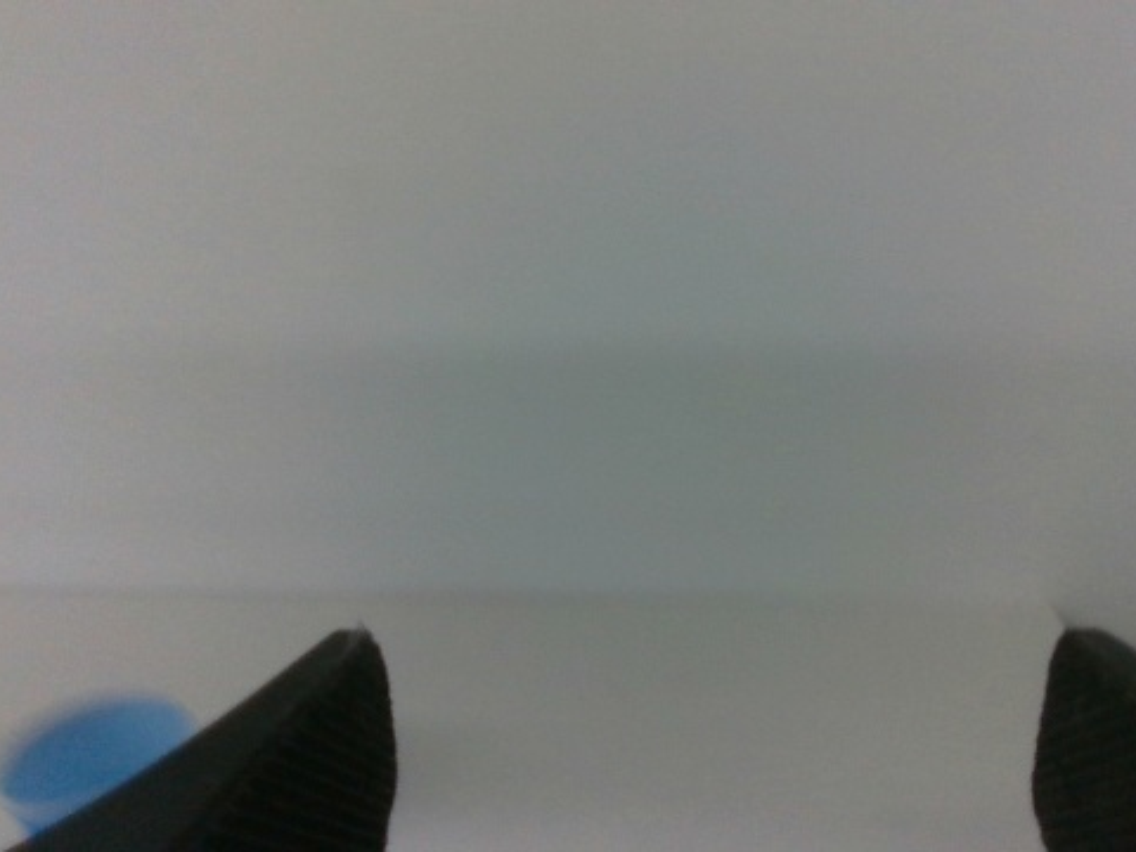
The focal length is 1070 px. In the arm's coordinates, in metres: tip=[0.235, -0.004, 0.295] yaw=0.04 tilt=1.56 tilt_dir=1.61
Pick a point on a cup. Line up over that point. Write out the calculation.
Cup: pixel (91, 756)
Where the gripper would land: below the image
Error right in the image ≈ -0.255 m
Error up in the image ≈ 0.279 m
Image right, in the arm's axes = (cos(yaw), sin(yaw)) = (cos(0.04), sin(0.04)) = (0.999, 0.040)
Image up, in the arm's axes = (-sin(yaw), cos(yaw)) = (-0.040, 0.999)
Move = error right * image right + error up * image up = -0.255 * (0.999, 0.040) + 0.279 * (-0.040, 0.999) = (-0.266, 0.269) m
Target = tip + move = (0.235, -0.004) + (-0.266, 0.269) = (-0.031, 0.265) m
Length of the move = sqrt((-0.266)^2 + 0.269^2) = 0.378 m
Lined up already (within 0.02 m)? 0.378 >= 0.02, so no
